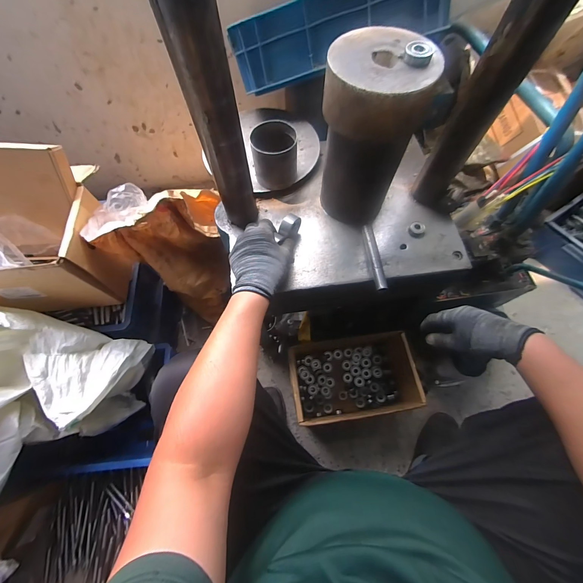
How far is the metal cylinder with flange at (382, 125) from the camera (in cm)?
45.2
